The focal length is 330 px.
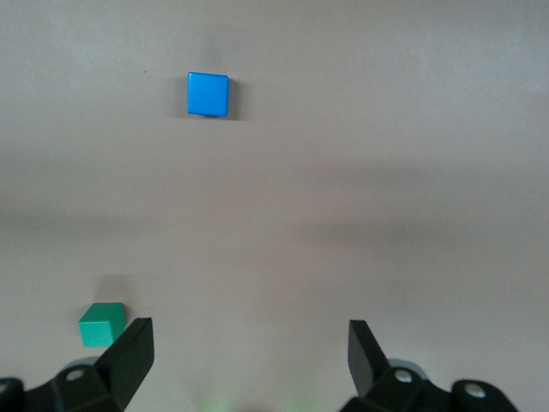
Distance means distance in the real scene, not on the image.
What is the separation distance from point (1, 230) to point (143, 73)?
327 mm

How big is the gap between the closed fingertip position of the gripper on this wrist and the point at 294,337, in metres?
0.472

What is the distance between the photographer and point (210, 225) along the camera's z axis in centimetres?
51.9

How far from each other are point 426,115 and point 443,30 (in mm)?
113

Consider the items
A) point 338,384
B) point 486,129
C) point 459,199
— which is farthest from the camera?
point 338,384

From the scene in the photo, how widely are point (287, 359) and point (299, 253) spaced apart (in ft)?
0.717

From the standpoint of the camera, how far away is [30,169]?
47.4cm

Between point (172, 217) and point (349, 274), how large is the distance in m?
0.305

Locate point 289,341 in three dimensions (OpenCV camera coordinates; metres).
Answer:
(0.023, 0.243, 0.601)

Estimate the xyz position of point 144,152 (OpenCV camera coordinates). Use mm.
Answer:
(-190, -79, 477)

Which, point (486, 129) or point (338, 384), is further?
point (338, 384)

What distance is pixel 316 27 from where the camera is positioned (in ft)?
1.443

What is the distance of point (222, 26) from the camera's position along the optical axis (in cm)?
43.2

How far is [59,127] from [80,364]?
0.439 meters

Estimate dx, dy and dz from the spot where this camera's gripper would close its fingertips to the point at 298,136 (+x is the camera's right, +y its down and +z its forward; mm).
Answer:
(43, -164, 320)

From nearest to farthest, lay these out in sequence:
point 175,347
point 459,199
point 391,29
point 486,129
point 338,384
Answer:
point 391,29
point 486,129
point 459,199
point 175,347
point 338,384

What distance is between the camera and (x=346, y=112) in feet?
1.569

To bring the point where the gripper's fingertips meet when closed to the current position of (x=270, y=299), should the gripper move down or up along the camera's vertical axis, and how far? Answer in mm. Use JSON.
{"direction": "down", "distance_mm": 99}

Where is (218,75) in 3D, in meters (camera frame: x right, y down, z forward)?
(-0.072, -0.162, 0.408)

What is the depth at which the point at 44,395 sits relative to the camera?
103 mm

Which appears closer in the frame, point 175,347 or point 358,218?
point 358,218

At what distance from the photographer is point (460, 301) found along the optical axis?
59.6 cm

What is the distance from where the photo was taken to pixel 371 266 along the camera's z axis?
1.842 ft

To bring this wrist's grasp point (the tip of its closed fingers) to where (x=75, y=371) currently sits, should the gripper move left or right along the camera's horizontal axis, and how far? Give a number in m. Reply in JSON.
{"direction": "left", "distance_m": 0.059}

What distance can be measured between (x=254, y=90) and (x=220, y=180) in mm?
138

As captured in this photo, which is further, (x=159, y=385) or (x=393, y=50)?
(x=159, y=385)

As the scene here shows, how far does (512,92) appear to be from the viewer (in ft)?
1.586
